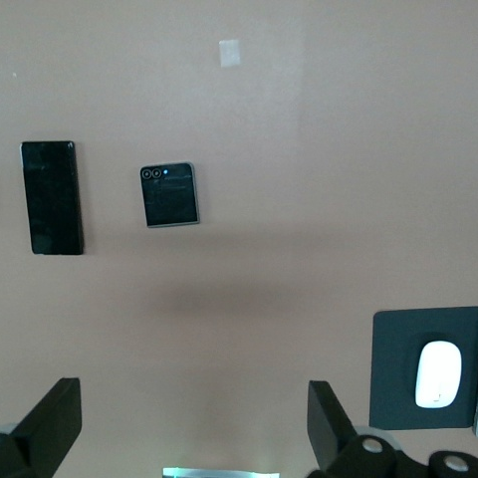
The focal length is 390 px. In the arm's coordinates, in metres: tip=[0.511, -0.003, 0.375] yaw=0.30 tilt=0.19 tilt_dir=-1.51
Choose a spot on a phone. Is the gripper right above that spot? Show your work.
Phone: pixel (50, 171)
Going straight down, the gripper lands at: (225, 212)
Error right in the picture ≈ -0.234 m
Error up in the picture ≈ 0.061 m
Picture right, in the arm's axes = (cos(yaw), sin(yaw)) = (cos(0.30), sin(0.30)) = (0.955, 0.296)
Picture up, in the arm's axes = (-sin(yaw), cos(yaw)) = (-0.296, 0.955)
Move = error right · picture right + error up · picture up = -0.234 · (0.955, 0.296) + 0.061 · (-0.296, 0.955) = (-0.242, -0.011) m
Goal = tip + move = (0.511, -0.003) + (-0.242, -0.011) = (0.269, -0.014) m
Distance to move = √((-0.242)² + (-0.011)²) = 0.242 m
Lined up (within 0.02 m)? 0.242 ≥ 0.02, so no
